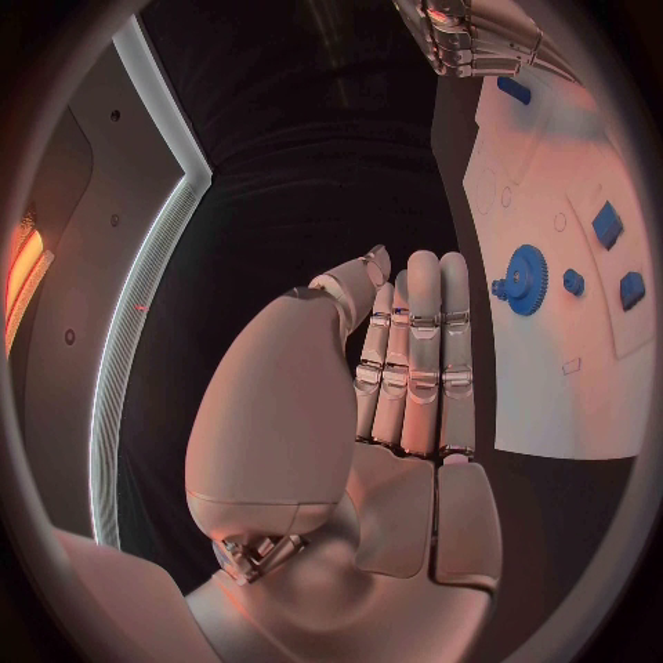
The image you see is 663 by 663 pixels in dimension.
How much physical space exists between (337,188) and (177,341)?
3.476 ft

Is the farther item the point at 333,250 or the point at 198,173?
the point at 198,173

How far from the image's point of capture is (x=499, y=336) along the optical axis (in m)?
0.19

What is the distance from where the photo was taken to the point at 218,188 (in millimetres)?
1176

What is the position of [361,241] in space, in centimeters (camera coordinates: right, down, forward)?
(11.0, -30.2, 73.7)

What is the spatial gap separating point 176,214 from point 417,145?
1762 millimetres

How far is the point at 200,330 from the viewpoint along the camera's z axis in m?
0.77

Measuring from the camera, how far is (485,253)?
0.23 meters

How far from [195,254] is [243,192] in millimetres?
461

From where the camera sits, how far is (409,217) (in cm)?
72.4

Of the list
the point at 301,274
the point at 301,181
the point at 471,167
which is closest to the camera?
the point at 471,167

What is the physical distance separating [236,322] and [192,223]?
101.8 cm

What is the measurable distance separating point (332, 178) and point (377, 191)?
0.26 metres

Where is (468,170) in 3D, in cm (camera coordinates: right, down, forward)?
(25.7, -24.8, 25.2)

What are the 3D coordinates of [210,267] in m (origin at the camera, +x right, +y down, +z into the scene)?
(-0.690, -0.289, 0.885)

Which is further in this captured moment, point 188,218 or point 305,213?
point 188,218

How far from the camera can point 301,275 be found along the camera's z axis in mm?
740

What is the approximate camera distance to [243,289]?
30.74 inches

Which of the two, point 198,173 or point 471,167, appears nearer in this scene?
point 471,167

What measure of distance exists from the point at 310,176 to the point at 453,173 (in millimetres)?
846

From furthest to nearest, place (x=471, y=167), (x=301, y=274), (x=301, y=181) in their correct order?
(x=301, y=181) > (x=301, y=274) > (x=471, y=167)

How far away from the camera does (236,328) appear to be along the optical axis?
726 millimetres

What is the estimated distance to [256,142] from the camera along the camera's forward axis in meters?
1.06
